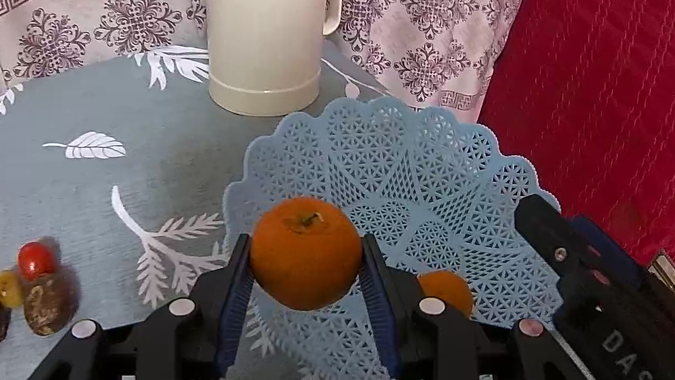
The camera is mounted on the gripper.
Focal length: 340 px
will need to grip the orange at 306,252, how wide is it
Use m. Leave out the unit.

0.037

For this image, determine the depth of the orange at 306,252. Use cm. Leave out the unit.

10.0

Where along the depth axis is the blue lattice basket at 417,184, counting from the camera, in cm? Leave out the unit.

25.7

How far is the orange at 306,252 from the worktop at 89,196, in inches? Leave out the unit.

8.7

